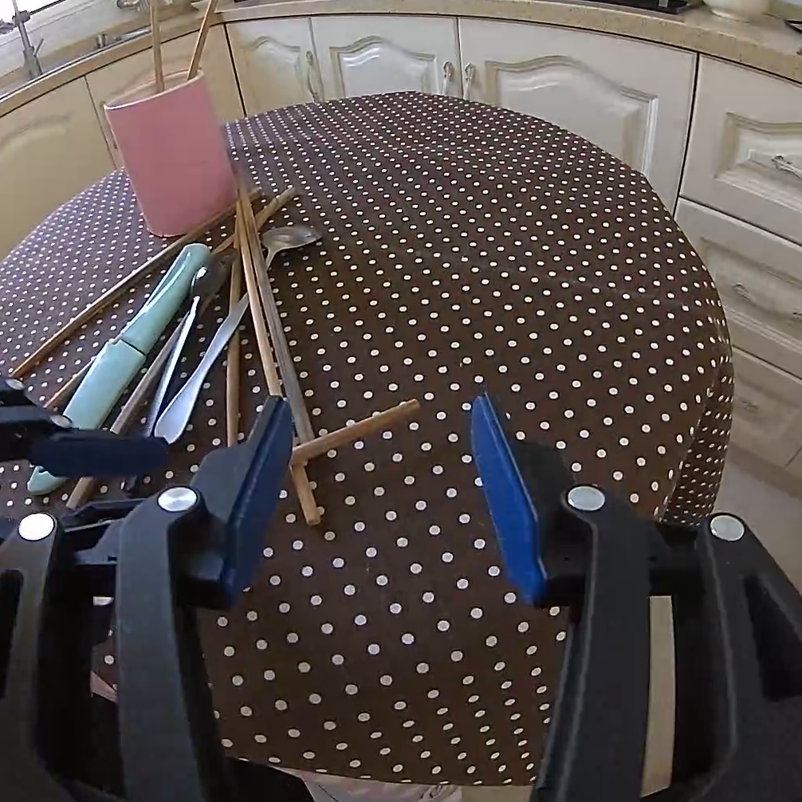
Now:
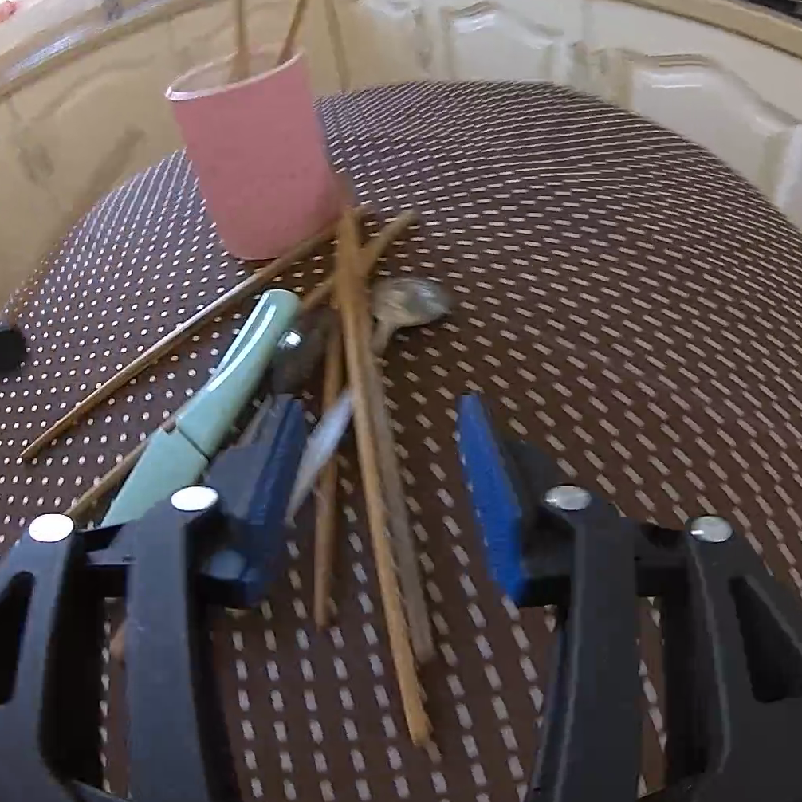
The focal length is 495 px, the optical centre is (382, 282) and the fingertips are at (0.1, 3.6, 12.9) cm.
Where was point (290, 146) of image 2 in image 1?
[199, 141]
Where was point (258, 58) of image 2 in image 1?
[171, 80]
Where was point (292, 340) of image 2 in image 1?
[204, 273]
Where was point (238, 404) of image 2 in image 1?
[166, 318]
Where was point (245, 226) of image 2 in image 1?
[166, 208]
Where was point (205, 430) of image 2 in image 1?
[141, 336]
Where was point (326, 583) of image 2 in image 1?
[234, 421]
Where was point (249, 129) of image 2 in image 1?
[168, 128]
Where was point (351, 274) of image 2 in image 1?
[247, 226]
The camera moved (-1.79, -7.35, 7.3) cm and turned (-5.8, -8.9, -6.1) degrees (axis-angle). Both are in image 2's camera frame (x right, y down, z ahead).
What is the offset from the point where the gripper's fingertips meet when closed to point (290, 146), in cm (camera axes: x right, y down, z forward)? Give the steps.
Same point in image 1: (199, 141)
Lens distortion: too large to triangulate
Estimated depth ≈ 26.7 cm
Right of the camera ≈ -5.2 cm
Down from the camera ≈ -7.6 cm
From the fingertips = (right, down, depth) - fingertips = (-5.2, -7.6, 26.7) - (0.1, 3.6, 12.9) = (-5.3, -11.2, 13.8) cm
Would the fingertips close on that exact spot? no
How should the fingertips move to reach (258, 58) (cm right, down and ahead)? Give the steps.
Same point in image 1: (171, 80)
Lens distortion: too large to triangulate
Estimated depth ≈ 28.3 cm
Right of the camera ≈ -7.8 cm
Down from the camera ≈ -14.1 cm
From the fingertips = (right, down, depth) - fingertips = (-7.8, -14.1, 28.3) - (0.1, 3.6, 12.9) = (-7.9, -17.7, 15.4) cm
Would the fingertips close on that exact spot? no
